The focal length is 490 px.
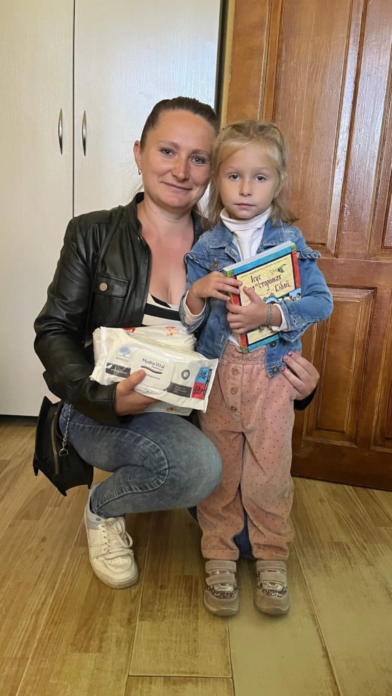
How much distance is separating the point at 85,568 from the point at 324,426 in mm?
995

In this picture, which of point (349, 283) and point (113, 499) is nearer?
point (113, 499)

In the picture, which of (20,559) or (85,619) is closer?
(85,619)

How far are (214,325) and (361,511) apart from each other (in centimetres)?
89

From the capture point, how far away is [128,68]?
1.87m

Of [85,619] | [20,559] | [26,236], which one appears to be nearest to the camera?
[85,619]

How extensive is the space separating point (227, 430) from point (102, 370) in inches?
14.5

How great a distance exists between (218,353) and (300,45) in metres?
1.14

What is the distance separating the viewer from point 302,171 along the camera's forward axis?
5.52ft

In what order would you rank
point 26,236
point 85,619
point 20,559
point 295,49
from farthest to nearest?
point 26,236 → point 295,49 → point 20,559 → point 85,619

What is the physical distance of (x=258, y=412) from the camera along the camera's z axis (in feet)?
3.80

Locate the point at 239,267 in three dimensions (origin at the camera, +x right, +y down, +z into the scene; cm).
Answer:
(9, -18, 107)

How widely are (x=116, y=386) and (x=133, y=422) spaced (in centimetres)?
17

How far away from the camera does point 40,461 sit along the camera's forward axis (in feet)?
3.90

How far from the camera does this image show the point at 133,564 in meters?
1.20

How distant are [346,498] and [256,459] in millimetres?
682

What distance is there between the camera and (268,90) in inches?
64.7

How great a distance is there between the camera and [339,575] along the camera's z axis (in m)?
1.26

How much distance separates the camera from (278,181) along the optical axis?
43.9 inches

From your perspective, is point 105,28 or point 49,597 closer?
point 49,597

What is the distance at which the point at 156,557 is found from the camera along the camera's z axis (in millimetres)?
1293

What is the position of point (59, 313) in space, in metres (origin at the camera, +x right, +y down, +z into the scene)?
(-0.33, -0.08, 1.18)

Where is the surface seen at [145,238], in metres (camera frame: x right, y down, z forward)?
(-0.13, -0.28, 1.24)
